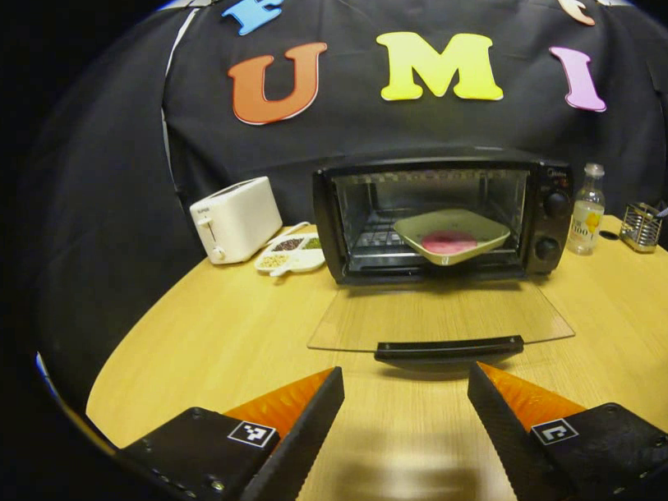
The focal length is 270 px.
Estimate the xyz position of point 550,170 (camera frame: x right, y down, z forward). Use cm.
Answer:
(24.2, -11.4, 21.5)

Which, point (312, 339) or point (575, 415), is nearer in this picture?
point (575, 415)

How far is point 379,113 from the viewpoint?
58.9 centimetres

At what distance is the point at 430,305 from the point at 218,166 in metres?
0.730

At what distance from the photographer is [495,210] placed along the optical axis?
1.219 feet

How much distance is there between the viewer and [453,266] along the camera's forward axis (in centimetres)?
32.3

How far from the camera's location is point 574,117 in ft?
1.335

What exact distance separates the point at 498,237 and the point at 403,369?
0.233 metres

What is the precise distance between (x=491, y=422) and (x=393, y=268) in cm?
28.0

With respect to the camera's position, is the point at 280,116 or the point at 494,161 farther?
the point at 280,116

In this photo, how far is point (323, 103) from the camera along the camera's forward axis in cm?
60.4

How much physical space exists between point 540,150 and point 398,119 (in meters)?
0.403

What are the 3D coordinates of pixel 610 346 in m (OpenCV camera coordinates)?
(0.297, 0.125, 0.147)

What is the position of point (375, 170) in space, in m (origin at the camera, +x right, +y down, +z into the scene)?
(0.044, -0.106, 0.289)

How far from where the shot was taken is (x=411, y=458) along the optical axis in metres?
0.141

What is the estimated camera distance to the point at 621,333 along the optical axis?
150 millimetres

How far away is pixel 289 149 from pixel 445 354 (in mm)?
664

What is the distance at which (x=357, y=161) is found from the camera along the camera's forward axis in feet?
1.052

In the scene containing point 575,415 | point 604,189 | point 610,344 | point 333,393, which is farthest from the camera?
point 604,189

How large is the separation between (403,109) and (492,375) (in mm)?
683

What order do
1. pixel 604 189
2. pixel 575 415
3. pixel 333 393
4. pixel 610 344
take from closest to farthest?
pixel 575 415 < pixel 333 393 < pixel 610 344 < pixel 604 189

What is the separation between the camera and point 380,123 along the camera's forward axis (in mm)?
599

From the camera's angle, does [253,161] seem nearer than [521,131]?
No
